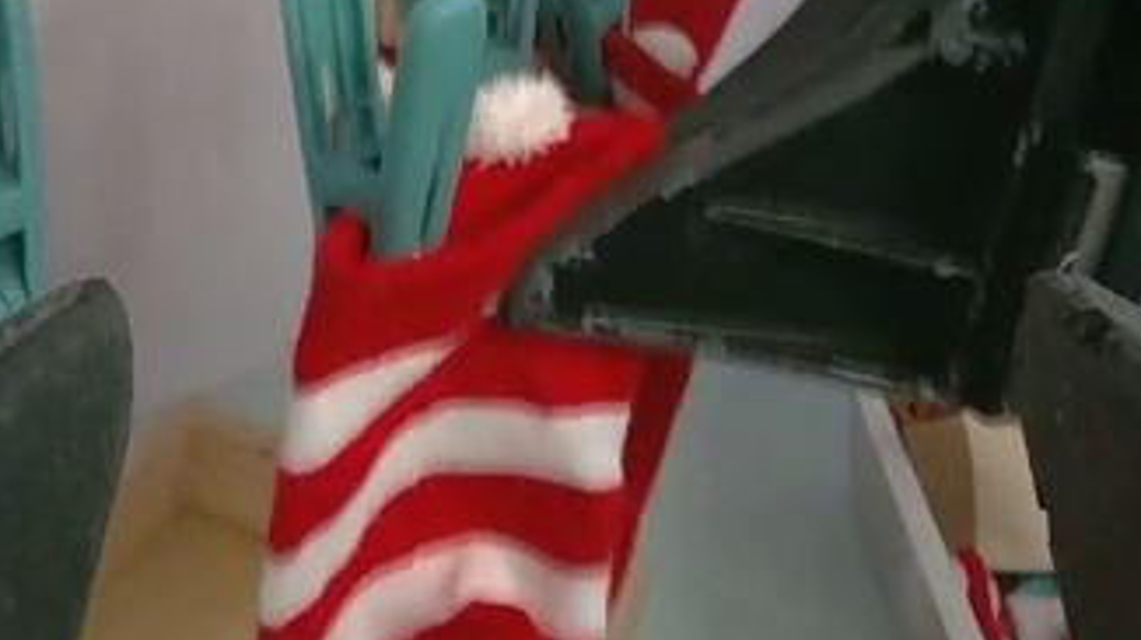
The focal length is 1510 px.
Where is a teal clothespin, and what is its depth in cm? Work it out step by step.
Position in the image: (379, 138)
Edges: (296, 106), (476, 85)
Span in the image = √((476 - 296)² + (106 - 85)²) = 181 px
Physical span ≈ 2.6 cm
Depth = focal length · physical span / span in the image = 1510 · 2.6 / 181 = 21.7 cm
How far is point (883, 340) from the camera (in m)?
0.27
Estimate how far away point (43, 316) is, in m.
0.13
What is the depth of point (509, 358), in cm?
25.0
